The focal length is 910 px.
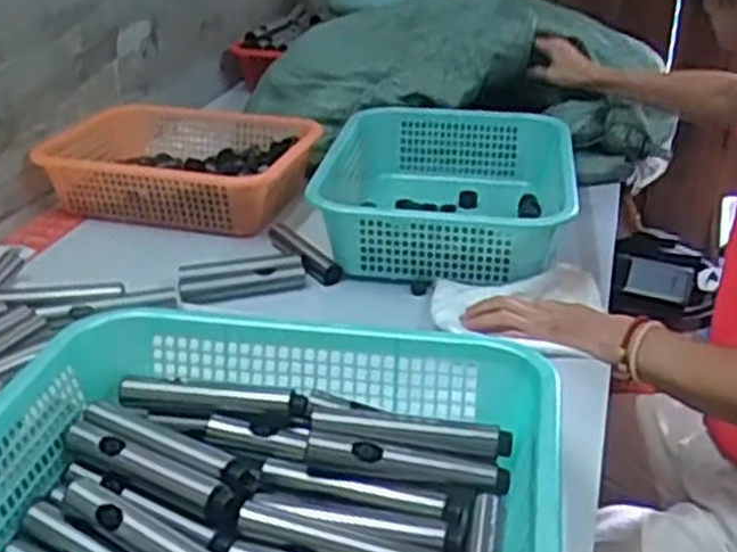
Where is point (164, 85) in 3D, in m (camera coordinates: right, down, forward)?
(-0.324, -0.302, 1.447)

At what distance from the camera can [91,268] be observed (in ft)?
3.801

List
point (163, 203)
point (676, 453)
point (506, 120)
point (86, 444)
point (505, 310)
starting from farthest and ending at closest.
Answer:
point (506, 120) → point (163, 203) → point (676, 453) → point (505, 310) → point (86, 444)

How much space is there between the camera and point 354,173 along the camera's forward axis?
1251 mm

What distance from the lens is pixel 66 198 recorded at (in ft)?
3.850

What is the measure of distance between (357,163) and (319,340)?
0.566 meters

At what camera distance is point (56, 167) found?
1.132 meters

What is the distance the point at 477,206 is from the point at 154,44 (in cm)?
58.7

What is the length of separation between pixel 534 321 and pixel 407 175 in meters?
0.435

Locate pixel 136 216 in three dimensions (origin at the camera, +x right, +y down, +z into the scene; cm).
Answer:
(-29.7, -7.6, 116.7)

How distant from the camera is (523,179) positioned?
1.243 metres

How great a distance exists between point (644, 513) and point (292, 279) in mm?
439

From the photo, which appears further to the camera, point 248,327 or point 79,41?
point 79,41

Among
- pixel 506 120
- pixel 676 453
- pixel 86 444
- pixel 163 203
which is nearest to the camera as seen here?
pixel 86 444

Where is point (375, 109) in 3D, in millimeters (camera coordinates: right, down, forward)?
(9, -229, 1249)

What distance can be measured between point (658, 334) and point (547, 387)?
0.752 ft

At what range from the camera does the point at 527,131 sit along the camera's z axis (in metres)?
1.233

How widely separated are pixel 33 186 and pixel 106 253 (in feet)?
0.434

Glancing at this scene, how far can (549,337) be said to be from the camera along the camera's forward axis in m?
0.877

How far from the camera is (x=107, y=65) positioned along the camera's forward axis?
1.312m

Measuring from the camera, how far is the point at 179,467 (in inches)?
25.65

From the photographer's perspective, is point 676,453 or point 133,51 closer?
point 676,453

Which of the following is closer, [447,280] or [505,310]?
[505,310]
